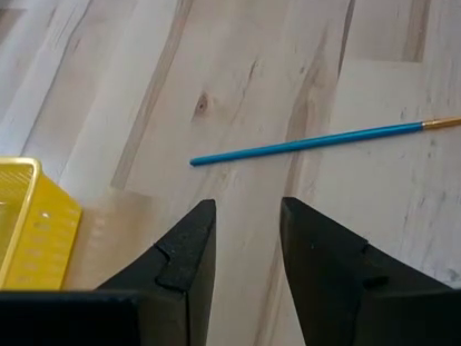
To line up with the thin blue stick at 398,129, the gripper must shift right.
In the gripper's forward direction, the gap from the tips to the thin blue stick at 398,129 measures 8.9 cm.
